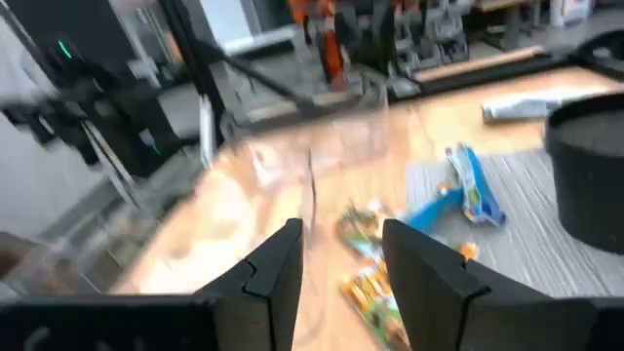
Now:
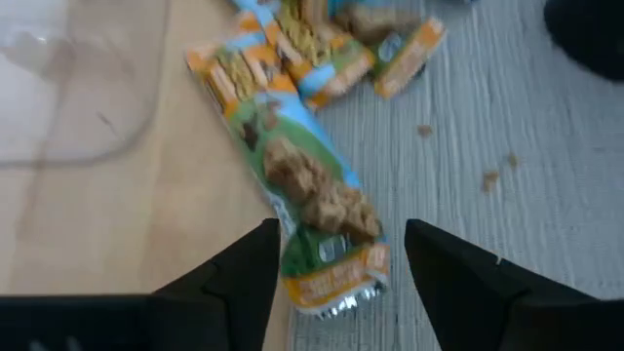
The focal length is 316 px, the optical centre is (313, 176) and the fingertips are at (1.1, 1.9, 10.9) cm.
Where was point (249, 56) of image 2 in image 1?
[370, 278]
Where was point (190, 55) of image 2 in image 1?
[340, 282]
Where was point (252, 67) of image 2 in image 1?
[373, 286]
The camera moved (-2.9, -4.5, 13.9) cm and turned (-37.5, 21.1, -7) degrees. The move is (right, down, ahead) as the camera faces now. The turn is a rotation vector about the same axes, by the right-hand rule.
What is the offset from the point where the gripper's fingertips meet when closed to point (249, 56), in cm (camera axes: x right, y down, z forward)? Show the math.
Match in image 1: (370, 278)
Lens distortion: small
Corrected for the turn = (370, 278) rotated by (37.5, -21.1, 7) degrees = (248, 60)
Parallax in y = 60 - 56 = 4 px, too small to triangulate
Depth ≈ 14.6 cm
Right of the camera = (x - centre x) · depth / focal length = (249 - 313) · 14.6 / 316 = -3.0 cm
Down from the camera = (y - centre y) · depth / focal length = (56 - 176) · 14.6 / 316 = -5.5 cm
Offset = (right, down, depth) - fingertips = (-3.0, -5.5, 14.6) - (1.1, 1.9, 10.9) = (-4.1, -7.4, 3.7) cm
Would the fingertips close on that exact spot? no
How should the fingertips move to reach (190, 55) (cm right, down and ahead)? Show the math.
Match in image 1: (340, 282)
Lens distortion: small
Corrected for the turn = (340, 282) rotated by (37.5, -21.1, 7) degrees = (216, 60)
Parallax in x = 216 - 190 = 26 px
Pixels from centre = 216 - 313 = -97 px
Depth = (focal length · move right - pixels from centre · move ahead) / parallax = (316 · (-2.9) - (-97) · 13.9) / 26 = (-916.4 - (-1348.3)) / 26 = 431.9 / 26 = 16.6 cm
Right of the camera = (x - centre x) · depth / focal length = (190 - 313) · 16.6 / 316 = -6.5 cm
Down from the camera = (y - centre y) · depth / focal length = (55 - 176) · 16.6 / 316 = -6.4 cm
Offset = (right, down, depth) - fingertips = (-6.5, -6.4, 16.6) - (1.1, 1.9, 10.9) = (-7.6, -8.3, 5.7) cm
Would the fingertips close on that exact spot? no
